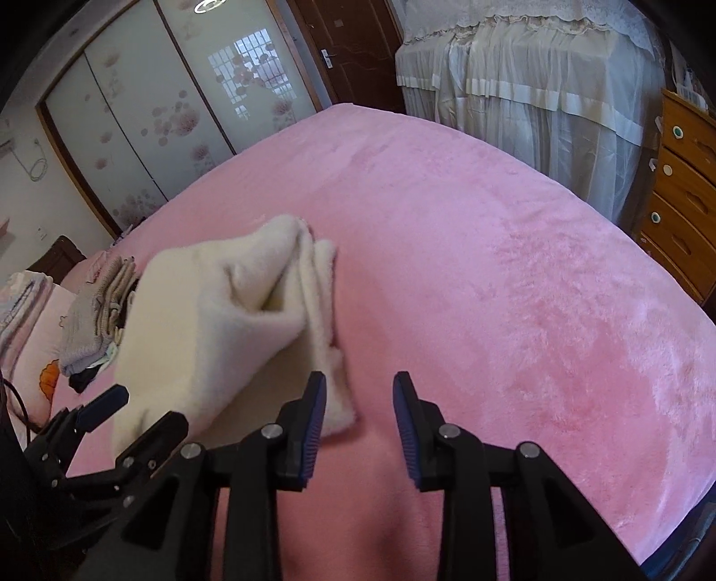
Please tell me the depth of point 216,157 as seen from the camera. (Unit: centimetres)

167.9

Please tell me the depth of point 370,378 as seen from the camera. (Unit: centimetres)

21.1

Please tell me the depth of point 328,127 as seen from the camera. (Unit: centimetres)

81.9

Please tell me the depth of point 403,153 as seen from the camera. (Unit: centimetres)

44.4

